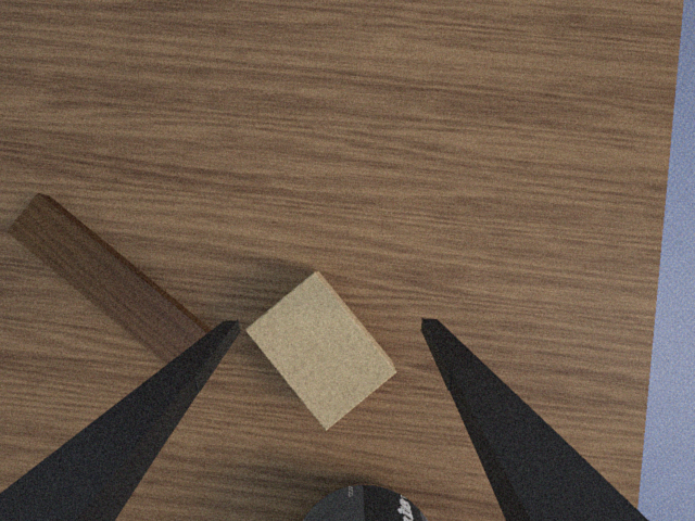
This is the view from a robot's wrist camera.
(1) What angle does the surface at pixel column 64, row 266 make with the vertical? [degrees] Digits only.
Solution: 90
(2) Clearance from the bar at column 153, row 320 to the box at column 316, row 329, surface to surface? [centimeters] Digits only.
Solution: 2.3
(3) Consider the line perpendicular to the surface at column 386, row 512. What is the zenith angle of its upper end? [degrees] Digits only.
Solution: 90
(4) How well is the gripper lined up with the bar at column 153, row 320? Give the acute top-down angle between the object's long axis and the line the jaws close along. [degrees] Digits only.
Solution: 39
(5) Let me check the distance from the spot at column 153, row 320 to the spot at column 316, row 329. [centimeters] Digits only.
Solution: 10.1
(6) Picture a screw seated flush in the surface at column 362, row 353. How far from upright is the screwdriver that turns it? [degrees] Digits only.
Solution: 0
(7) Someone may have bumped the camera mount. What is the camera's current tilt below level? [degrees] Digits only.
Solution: 88
